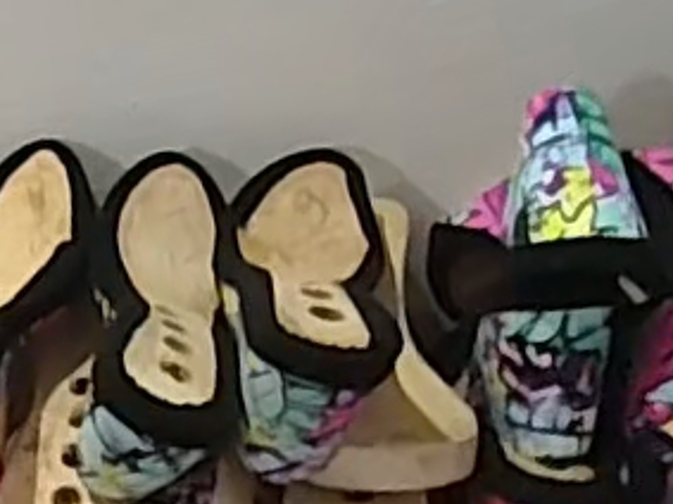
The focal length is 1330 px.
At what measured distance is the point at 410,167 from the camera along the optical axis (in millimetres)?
740

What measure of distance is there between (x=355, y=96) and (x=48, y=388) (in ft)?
0.748

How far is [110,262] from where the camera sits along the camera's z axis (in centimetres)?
66.2

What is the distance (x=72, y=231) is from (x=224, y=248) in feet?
0.283

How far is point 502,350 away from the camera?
0.622m

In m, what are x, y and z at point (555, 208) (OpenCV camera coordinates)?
(0.091, -0.019, 0.594)

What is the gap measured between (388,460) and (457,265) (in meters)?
0.218

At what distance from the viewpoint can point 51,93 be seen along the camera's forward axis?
70.0 centimetres

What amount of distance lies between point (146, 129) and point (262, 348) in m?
0.246

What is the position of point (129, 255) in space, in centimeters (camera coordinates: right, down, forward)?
(-10.5, 0.2, 66.4)

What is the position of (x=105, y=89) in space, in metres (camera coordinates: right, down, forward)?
(-0.124, -0.088, 0.707)

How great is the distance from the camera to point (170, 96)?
2.351 ft

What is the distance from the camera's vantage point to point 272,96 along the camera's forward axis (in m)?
0.726

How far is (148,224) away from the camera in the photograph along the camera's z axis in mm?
682

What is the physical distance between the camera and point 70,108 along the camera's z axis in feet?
2.318

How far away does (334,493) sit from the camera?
1.955ft
